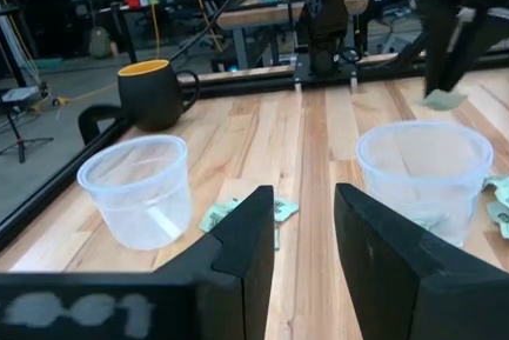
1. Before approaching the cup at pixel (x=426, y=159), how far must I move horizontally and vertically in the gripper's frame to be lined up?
Right: 4.7 inches / down: 2.9 inches.
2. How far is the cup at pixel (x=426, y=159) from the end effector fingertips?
Approx. 9.7 inches.
